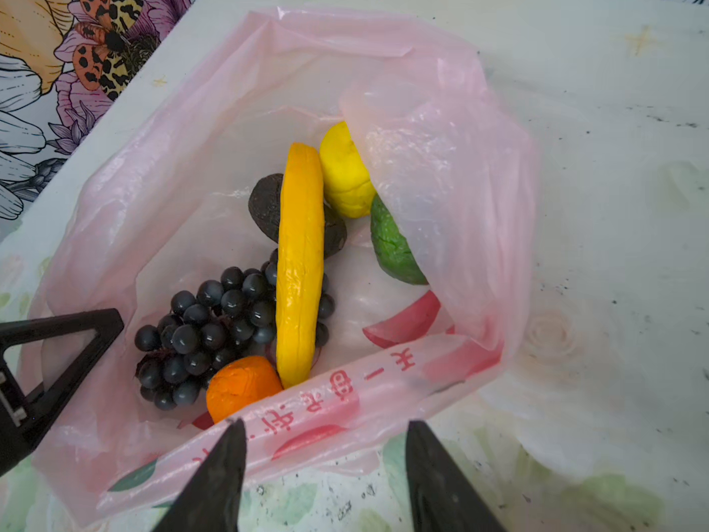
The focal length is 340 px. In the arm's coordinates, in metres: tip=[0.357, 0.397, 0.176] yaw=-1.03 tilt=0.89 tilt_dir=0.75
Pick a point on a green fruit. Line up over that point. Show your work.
Green fruit: at (391, 242)
Going straight down, the gripper lands at: (367, 422)
Gap right in the picture ≈ 0.021 m
Gap up in the picture ≈ 0.103 m
Picture right, in the arm's axes = (cos(yaw), sin(yaw)) = (cos(-1.03), sin(-1.03)) = (0.515, -0.857)
Picture up, in the arm's axes = (-sin(yaw), cos(yaw)) = (0.857, 0.515)
Move = gap right · picture right + gap up · picture up = 0.021 · (0.515, -0.857) + 0.103 · (0.857, 0.515) = (0.099, 0.035) m
New position = tip + move = (0.357, 0.397) + (0.099, 0.035) = (0.456, 0.432) m
Distance to move = √(0.099² + 0.035²) = 0.105 m
Already lined up (within 0.02 m)? 0.105 ≥ 0.02, so no
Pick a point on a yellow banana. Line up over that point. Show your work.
Yellow banana: at (300, 263)
Going straight down, the gripper lands at: (367, 422)
Gap right in the picture ≈ -0.040 m
Gap up in the picture ≈ 0.089 m
Picture right, in the arm's axes = (cos(yaw), sin(yaw)) = (cos(-1.03), sin(-1.03)) = (0.515, -0.857)
Picture up, in the arm's axes = (-sin(yaw), cos(yaw)) = (0.857, 0.515)
Move = gap right · picture right + gap up · picture up = -0.040 · (0.515, -0.857) + 0.089 · (0.857, 0.515) = (0.056, 0.080) m
New position = tip + move = (0.357, 0.397) + (0.056, 0.080) = (0.413, 0.477) m
Distance to move = √(0.056² + 0.080²) = 0.098 m
Already lined up (within 0.02 m)? 0.098 ≥ 0.02, so no
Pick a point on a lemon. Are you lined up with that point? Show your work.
Lemon: at (341, 169)
Going straight down, the gripper lands at: (367, 422)
Gap right in the picture ≈ -0.011 m
Gap up in the picture ≈ 0.160 m
Picture right, in the arm's axes = (cos(yaw), sin(yaw)) = (cos(-1.03), sin(-1.03)) = (0.515, -0.857)
Picture up, in the arm's axes = (-sin(yaw), cos(yaw)) = (0.857, 0.515)
Move = gap right · picture right + gap up · picture up = -0.011 · (0.515, -0.857) + 0.160 · (0.857, 0.515) = (0.131, 0.092) m
New position = tip + move = (0.357, 0.397) + (0.131, 0.092) = (0.488, 0.489) m
Distance to move = √(0.131² + 0.092²) = 0.160 m
Lined up (within 0.02 m)? 0.160 ≥ 0.02, so no
